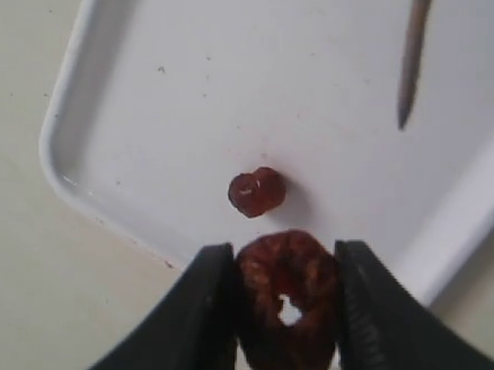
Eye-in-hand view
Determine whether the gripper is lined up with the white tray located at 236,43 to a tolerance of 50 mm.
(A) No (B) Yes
B
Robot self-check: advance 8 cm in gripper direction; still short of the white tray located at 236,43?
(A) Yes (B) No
A
